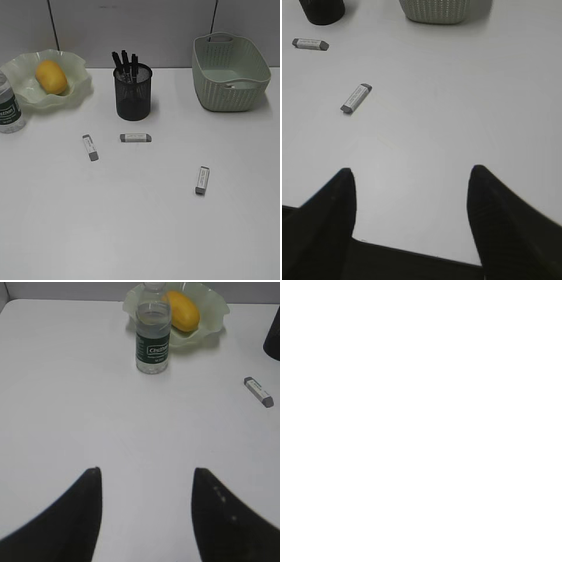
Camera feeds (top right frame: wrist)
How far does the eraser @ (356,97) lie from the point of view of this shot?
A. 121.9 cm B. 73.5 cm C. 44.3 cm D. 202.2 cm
C
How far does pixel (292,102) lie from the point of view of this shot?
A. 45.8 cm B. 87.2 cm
A
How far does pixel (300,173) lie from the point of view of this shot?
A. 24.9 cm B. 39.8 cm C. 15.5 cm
B
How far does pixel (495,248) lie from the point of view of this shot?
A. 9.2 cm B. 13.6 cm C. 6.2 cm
A
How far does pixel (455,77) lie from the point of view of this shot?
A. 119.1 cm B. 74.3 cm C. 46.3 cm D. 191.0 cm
C
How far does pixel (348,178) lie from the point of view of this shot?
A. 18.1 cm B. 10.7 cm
B
